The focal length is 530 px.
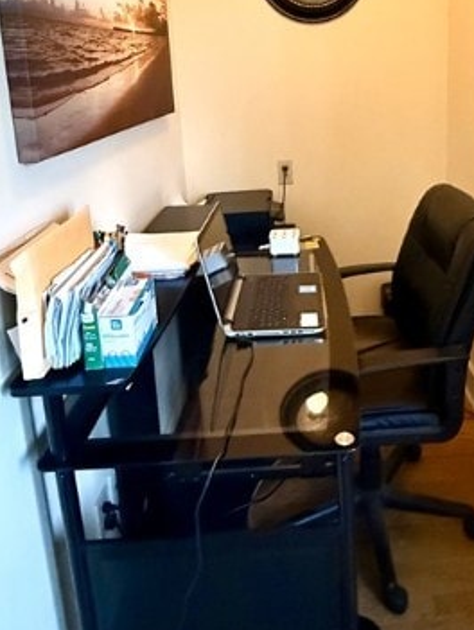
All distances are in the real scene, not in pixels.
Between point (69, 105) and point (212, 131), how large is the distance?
1.32m

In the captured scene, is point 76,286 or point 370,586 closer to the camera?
point 76,286

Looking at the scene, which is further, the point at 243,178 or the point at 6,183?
the point at 243,178

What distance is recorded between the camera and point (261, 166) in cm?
241

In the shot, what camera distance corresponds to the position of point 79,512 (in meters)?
1.22

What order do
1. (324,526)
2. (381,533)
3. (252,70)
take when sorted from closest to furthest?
(324,526) < (381,533) < (252,70)

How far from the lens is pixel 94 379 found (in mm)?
997

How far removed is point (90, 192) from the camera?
4.59ft

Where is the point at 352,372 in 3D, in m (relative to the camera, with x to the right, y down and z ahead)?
(0.26, 0.11, 1.22)

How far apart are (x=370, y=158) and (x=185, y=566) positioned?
69.8 inches

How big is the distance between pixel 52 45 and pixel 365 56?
1.56 m

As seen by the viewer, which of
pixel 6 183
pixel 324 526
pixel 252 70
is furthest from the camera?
pixel 252 70

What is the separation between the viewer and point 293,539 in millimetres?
1215

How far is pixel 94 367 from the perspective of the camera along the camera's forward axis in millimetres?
1023

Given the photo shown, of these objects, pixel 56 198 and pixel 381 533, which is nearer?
pixel 56 198

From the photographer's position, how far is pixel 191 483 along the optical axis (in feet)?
3.99

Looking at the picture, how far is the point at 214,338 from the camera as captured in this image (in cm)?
144

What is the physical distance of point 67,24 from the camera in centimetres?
110

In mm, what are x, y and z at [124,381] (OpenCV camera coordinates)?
(-181, 94, 992)

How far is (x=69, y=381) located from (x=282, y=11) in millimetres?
1860

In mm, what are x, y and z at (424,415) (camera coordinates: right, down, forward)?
(520, 256, 1496)

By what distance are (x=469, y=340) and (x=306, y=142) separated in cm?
133

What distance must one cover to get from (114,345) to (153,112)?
108 cm
